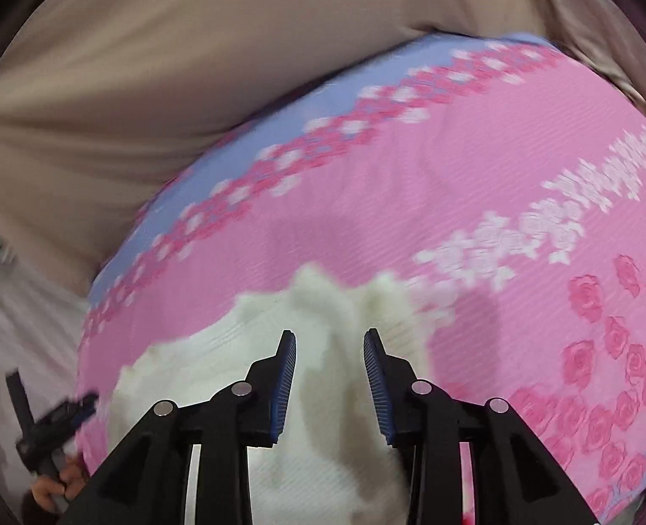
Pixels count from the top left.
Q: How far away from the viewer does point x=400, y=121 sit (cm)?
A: 29.1 centimetres.
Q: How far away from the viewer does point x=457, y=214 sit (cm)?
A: 20.4 centimetres.
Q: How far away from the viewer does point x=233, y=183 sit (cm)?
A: 40.6 centimetres.
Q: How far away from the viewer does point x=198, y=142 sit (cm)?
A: 55.2 centimetres.
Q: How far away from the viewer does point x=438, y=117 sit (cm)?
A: 26.7 centimetres.
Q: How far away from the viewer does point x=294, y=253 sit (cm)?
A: 27.0 centimetres.
